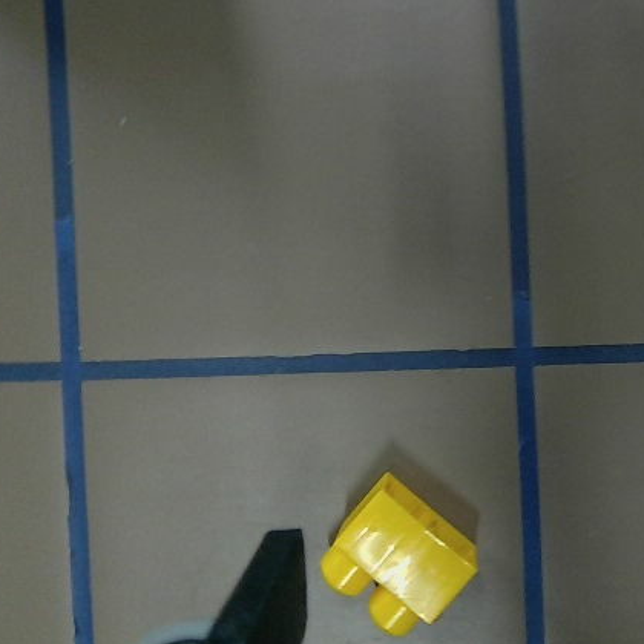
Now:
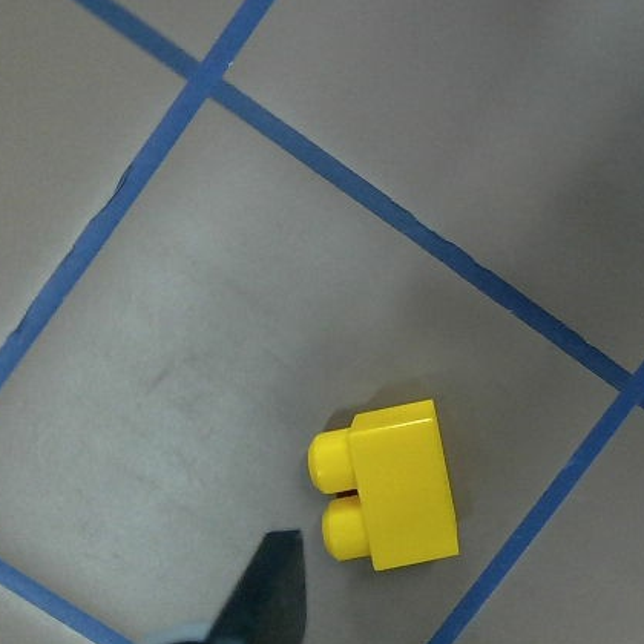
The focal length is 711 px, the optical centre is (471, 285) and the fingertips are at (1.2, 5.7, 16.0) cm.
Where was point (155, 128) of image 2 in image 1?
[63, 428]
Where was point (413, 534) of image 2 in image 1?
[437, 581]
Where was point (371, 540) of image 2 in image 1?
[411, 605]
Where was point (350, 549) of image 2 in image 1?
[403, 623]
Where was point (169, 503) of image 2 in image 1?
out of view
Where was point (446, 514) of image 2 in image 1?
[447, 551]
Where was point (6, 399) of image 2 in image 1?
out of view
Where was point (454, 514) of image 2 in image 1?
[464, 541]
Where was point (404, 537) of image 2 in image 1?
[432, 587]
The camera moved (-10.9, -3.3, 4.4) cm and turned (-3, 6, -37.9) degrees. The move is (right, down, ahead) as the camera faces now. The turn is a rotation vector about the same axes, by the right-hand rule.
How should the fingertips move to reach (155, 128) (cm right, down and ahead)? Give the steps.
Match in image 1: (63, 428)
Lens distortion: small
With the camera's turn undone = (63, 428) rotated by (3, -6, 37.9) degrees = (-28, 76)
Parallax in x = -28 - 155 = -183 px
Pixels from centre = -28 - 471 = -499 px
Depth = (focal length * move right - pixels from centre * move ahead) / parallax = (711 * (-10.9) - (-499) * 4.4) / (-183) = (-7749.9 - (-2195.6)) / (-183) = -5554.3 / (-183) = 30.4 cm
Right of the camera = (x - centre x) * depth / focal length = (155 - 471) * 30.4 / 711 = -13.5 cm
Down from the camera = (y - centre y) * depth / focal length = (128 - 285) * 30.4 / 711 = -6.7 cm
Offset = (right, down, depth) - fingertips = (-13.5, -6.7, 30.4) - (1.2, 5.7, 16.0) = (-14.7, -12.4, 14.4) cm
Between the fingers? no
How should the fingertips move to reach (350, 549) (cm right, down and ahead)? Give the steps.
Match in image 1: (403, 623)
Lens distortion: small
With the camera's turn undone = (403, 623) rotated by (3, -6, 37.9) degrees = (149, 453)
Parallax in x = 149 - 350 = -201 px
Pixels from centre = 149 - 471 = -322 px
Depth = (focal length * move right - pixels from centre * move ahead) / parallax = (711 * (-10.9) - (-322) * 4.4) / (-201) = (-7749.9 - (-1416.8)) / (-201) = -6333.1 / (-201) = 31.5 cm
Right of the camera = (x - centre x) * depth / focal length = (350 - 471) * 31.5 / 711 = -5.4 cm
Down from the camera = (y - centre y) * depth / focal length = (549 - 285) * 31.5 / 711 = 11.7 cm
Offset = (right, down, depth) - fingertips = (-5.4, 11.7, 31.5) - (1.2, 5.7, 16.0) = (-6.6, 6.0, 15.5) cm
Between the fingers? no
